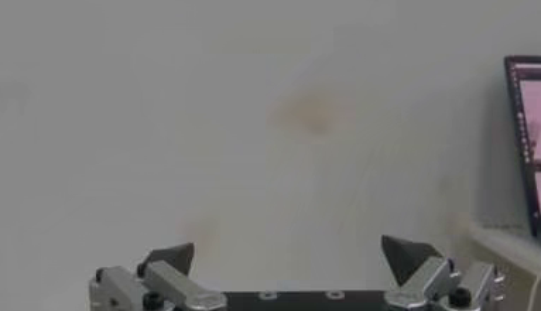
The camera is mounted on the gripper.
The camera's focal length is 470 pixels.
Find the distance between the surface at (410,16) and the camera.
66cm
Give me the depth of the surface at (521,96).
66cm
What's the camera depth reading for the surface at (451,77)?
68cm
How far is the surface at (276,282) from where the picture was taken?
69cm
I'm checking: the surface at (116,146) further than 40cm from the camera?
Yes
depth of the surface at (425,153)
69cm
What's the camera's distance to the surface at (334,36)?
65cm
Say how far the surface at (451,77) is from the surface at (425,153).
12cm
